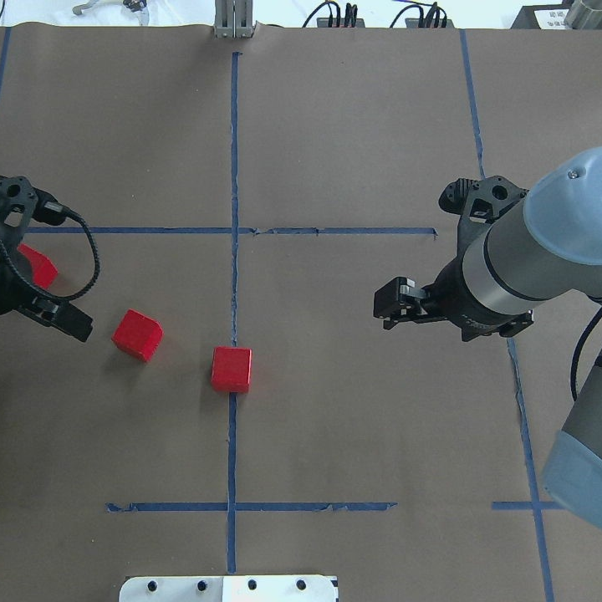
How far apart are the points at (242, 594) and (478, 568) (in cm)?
29.7
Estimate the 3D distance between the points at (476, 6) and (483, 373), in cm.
81.4
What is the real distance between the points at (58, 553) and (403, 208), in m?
0.689
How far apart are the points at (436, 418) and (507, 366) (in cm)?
13.1
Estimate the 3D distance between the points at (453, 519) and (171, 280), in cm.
50.3
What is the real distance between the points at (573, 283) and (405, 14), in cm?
93.5
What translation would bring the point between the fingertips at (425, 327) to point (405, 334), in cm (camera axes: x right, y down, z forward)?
2.4, 1.9, 17.2
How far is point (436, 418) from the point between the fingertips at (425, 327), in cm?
19.1
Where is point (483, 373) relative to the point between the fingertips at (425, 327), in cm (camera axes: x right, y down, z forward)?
12.8, 7.1, 15.1
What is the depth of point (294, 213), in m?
0.907
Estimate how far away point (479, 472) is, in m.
0.775
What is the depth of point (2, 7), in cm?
119.3
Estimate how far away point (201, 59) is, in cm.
101.8
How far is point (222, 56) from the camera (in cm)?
101.5
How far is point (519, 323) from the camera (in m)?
0.582
